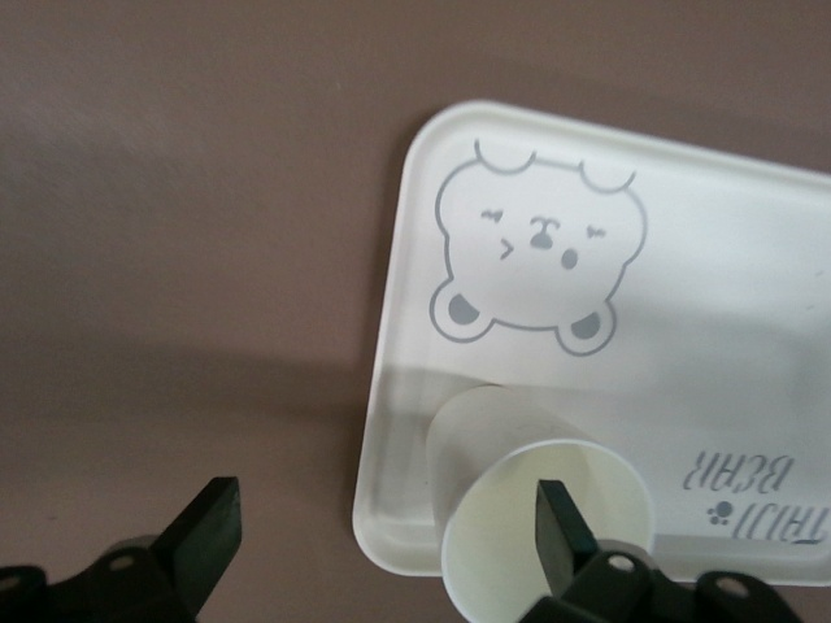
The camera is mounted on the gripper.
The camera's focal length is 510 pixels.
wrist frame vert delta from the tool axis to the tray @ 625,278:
Up: 0.074 m
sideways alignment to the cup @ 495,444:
Right: 0.037 m
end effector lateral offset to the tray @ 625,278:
Right: 0.109 m
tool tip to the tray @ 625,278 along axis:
0.085 m
